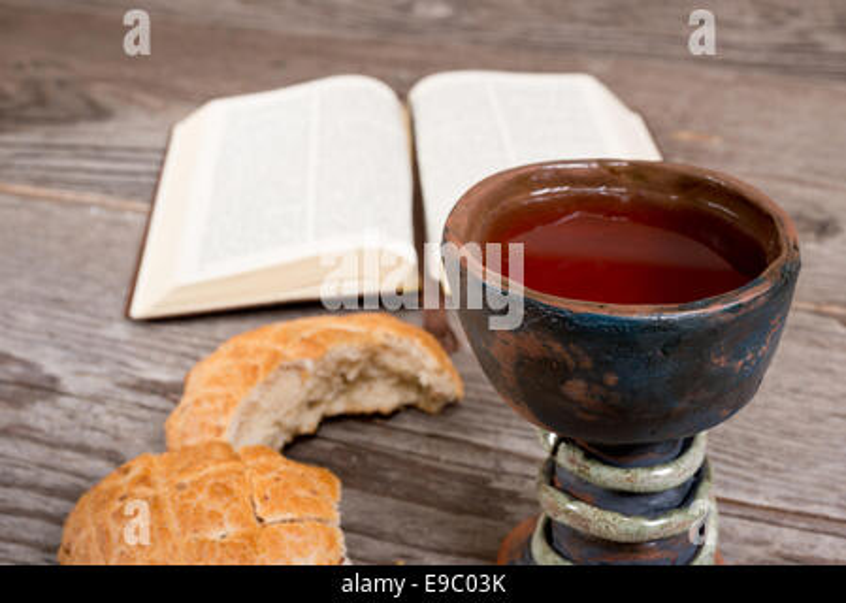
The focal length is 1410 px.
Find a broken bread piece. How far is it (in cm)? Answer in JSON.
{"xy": [309, 377], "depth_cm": 55.8}
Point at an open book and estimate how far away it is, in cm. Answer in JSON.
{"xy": [347, 181], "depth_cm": 69.5}
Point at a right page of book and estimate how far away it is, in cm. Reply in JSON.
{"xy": [511, 130], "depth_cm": 74.5}
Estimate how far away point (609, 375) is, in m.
0.406
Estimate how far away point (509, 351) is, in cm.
41.7
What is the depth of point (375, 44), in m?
1.011
